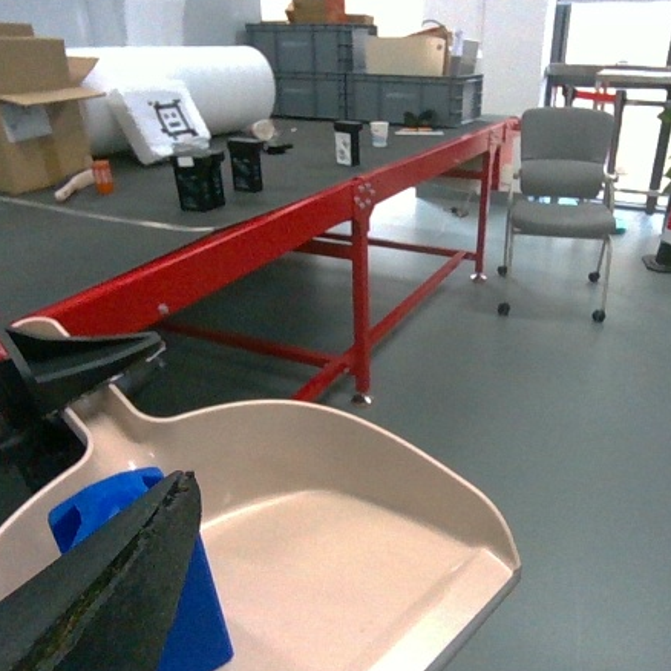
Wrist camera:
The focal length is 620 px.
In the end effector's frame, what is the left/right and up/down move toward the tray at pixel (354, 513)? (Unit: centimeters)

Left 3.2 centimeters; down 16.8 centimeters

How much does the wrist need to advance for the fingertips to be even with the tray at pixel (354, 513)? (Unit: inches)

6.6 inches

